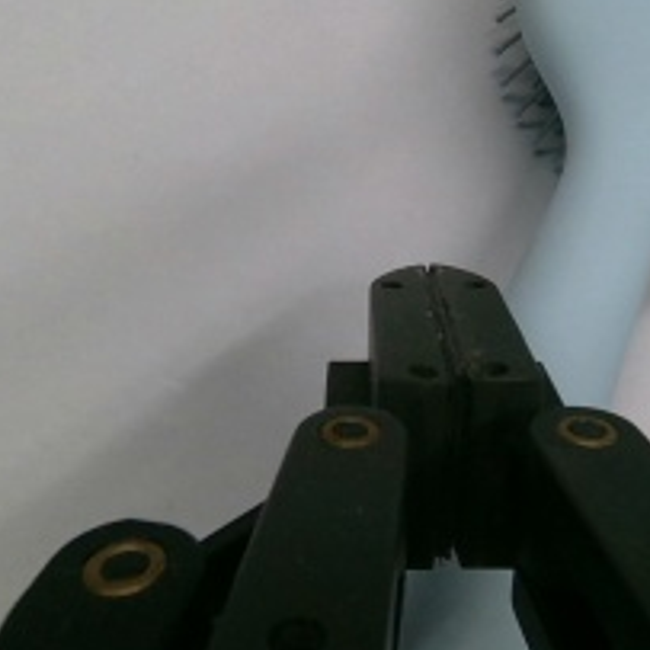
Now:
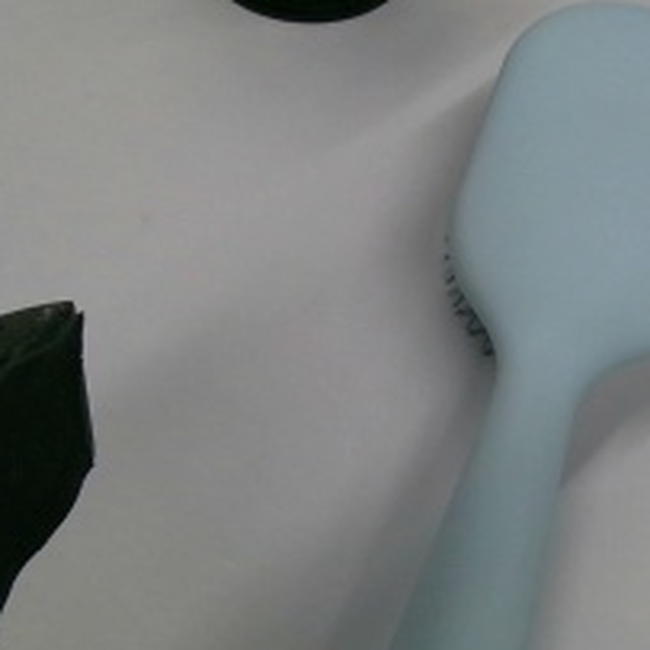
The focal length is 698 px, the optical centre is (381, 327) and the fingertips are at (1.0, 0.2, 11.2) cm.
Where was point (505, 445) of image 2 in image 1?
[575, 253]
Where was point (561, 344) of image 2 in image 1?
out of view
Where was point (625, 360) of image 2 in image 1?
out of view
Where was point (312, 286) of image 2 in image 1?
[316, 44]
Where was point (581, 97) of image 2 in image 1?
out of view
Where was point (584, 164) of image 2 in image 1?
out of view
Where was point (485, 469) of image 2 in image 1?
[542, 283]
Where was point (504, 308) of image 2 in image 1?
[590, 92]
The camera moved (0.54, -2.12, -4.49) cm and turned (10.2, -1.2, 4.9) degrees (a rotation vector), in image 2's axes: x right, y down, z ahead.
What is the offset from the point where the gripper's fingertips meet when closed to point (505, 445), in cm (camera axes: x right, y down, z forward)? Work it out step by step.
Match in image 1: (575, 253)
Lens distortion: small
Without the rotation = (575, 253) rotated by (-10.2, 1.2, -4.9) degrees = (588, 360)
Shift in y = 360 − 445 = -85 px
Pixels from centre = 360 − 327 = 33 px
Depth = (focal length × move down − pixels from centre × move ahead) ÷ shift = (698 × (-2.12) − 33 × (-4.49)) ÷ (-85) = (-1479.76 − (-148.17)) ÷ (-85) = -1331.59 ÷ (-85) = 15.7 cm
Right of the camera = (x − centre x) × depth ÷ focal length = (505 − 381) × 15.7 ÷ 698 = 2.8 cm
Down from the camera = (y − centre y) × depth ÷ focal length = (445 − 327) × 15.7 ÷ 698 = 2.7 cm
From the fingertips = (right, down, depth) − fingertips = (2.8, 2.7, 15.7) − (1.0, 0.2, 11.2) = (1.8, 2.5, 4.5) cm
Is that point where the fingertips would close? no
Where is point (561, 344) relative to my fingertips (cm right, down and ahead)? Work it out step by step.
Match in image 1: out of view, so can't triangulate
Depth ≈ 17.1 cm
Right of the camera = (x − centre x) × depth ÷ focal length = (561 − 381) × 17.1 ÷ 698 = 4.4 cm
Down from the camera = (y − centre y) × depth ÷ focal length = (344 − 327) × 17.1 ÷ 698 = 0.4 cm
From the fingertips = (right, down, depth) − fingertips = (4.4, 0.4, 17.1) − (1.0, 0.2, 11.2) = (3.4, 0.2, 5.9) cm
Is that point where the fingertips would close? no
